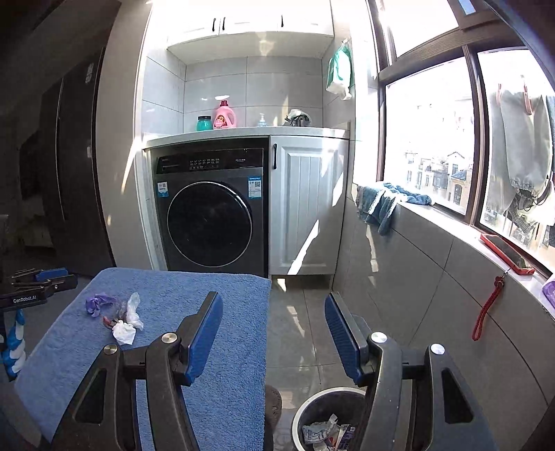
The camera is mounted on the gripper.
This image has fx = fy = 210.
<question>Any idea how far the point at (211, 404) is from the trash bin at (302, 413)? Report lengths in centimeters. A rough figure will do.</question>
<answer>Around 27 cm.</answer>
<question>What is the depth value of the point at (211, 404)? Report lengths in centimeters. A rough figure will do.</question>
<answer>About 25 cm.</answer>
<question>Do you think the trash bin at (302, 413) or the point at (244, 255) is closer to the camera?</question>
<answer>The trash bin at (302, 413) is the nearer one.</answer>
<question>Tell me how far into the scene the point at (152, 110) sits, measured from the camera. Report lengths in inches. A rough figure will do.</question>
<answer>Roughly 37 in from the viewpoint.</answer>
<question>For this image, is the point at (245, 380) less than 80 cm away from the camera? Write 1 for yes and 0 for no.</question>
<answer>1</answer>
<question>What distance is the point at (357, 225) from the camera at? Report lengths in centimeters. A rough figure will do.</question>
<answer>Looks like 93 cm.</answer>
